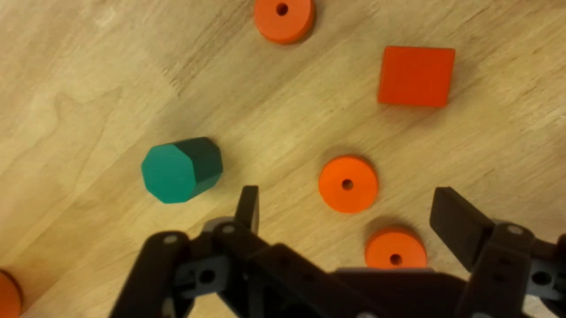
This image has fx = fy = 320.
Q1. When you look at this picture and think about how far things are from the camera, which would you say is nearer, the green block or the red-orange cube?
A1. The red-orange cube

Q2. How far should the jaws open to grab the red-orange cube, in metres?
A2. 0.033 m

